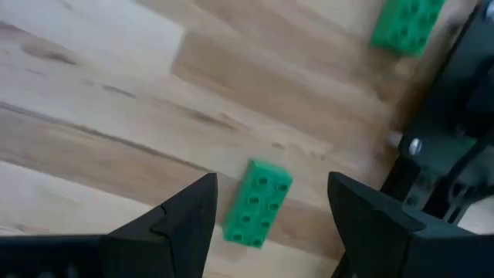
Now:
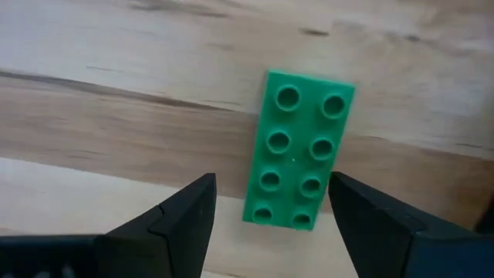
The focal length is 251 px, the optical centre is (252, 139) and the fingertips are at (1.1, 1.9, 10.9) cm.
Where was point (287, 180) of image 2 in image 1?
[253, 220]
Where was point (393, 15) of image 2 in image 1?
[315, 144]
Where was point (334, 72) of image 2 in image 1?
[285, 167]
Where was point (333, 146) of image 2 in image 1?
[278, 206]
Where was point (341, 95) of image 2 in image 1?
[286, 184]
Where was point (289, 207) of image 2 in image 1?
[251, 234]
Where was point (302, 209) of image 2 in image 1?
[258, 237]
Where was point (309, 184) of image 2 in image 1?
[264, 223]
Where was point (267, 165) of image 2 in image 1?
[245, 211]
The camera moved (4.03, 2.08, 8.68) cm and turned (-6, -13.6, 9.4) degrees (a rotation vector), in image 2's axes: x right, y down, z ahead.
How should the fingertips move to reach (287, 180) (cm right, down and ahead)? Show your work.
Match in image 1: (253, 220)
Lens distortion: small
Without the rotation = (253, 220) rotated by (6, 13.6, -9.4) degrees = (324, 188)
Disparity in x = 324 - 287 = 37 px
Pixels from centre = 324 - 252 = 72 px
Depth = (focal length * move right - pixels from centre * move ahead) / disparity = (251 * 4.03 - 72 * 8.68) / 37 = (1011.53 - 624.96) / 37 = 386.57 / 37 = 10.4 cm
Right of the camera = (x - centre x) * depth / focal length = (287 - 252) * 10.4 / 251 = 1.5 cm
Down from the camera = (y - centre y) * depth / focal length = (180 - 139) * 10.4 / 251 = 1.7 cm
From the fingertips = (right, down, depth) - fingertips = (1.5, 1.7, 10.4) - (1.1, 1.9, 10.9) = (0.4, -0.2, -0.5) cm
Between the fingers? yes
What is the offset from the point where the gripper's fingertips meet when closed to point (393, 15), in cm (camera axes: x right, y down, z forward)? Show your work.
Match in image 1: (315, 144)
Lens distortion: small
Without the rotation = (315, 144) rotated by (6, 13.6, -9.4) degrees = (382, 100)
Disparity in y = 100 - 15 = 85 px
Pixels from centre = 100 - 139 = -39 px
Depth = (focal length * move down - pixels from centre * move ahead) / disparity = (251 * 2.08 - (-39) * 8.68) / 85 = (522.08 - (-338.52)) / 85 = 860.6 / 85 = 10.1 cm
Right of the camera: about 5.8 cm
Down from the camera: about -5.1 cm
From the fingertips = (right, down, depth) - fingertips = (5.8, -5.1, 10.1) - (1.1, 1.9, 10.9) = (4.7, -7.0, -0.8) cm
Between the fingers? no
